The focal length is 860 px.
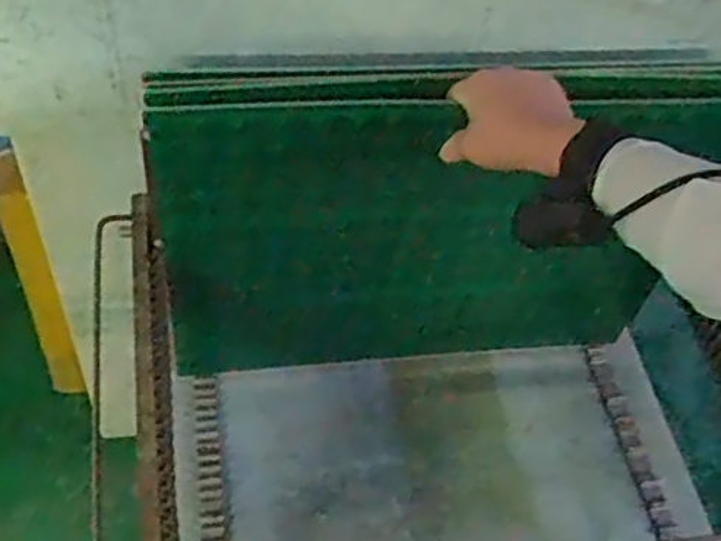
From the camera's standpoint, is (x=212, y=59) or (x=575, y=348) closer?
(x=212, y=59)

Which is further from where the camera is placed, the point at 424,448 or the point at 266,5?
the point at 424,448

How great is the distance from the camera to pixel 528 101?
750 mm

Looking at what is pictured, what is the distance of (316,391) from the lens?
1057mm

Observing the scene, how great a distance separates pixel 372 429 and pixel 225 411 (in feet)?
0.58

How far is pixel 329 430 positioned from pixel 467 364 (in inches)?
7.80

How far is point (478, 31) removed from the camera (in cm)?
82.4

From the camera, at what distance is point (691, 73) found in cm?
81.9

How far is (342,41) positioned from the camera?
808 millimetres

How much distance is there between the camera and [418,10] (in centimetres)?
79.7

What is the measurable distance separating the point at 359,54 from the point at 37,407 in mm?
1082

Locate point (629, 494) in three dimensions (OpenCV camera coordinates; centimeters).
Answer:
(31.8, 26.5, 101.0)

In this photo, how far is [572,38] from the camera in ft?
2.75

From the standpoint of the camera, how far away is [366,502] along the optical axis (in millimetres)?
977

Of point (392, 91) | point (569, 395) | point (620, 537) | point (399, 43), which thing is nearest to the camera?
point (392, 91)

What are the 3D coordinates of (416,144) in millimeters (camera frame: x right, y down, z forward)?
(51, -115, 779)

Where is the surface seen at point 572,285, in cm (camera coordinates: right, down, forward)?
(25.6, 1.9, 103.3)

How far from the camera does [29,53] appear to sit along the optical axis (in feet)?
2.51

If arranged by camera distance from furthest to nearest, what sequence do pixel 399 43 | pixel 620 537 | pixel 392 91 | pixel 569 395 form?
pixel 569 395
pixel 620 537
pixel 399 43
pixel 392 91

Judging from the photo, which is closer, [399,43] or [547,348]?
[399,43]

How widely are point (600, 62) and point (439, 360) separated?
0.43 metres

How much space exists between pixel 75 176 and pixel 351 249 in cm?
29.8

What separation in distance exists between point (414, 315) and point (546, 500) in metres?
0.27
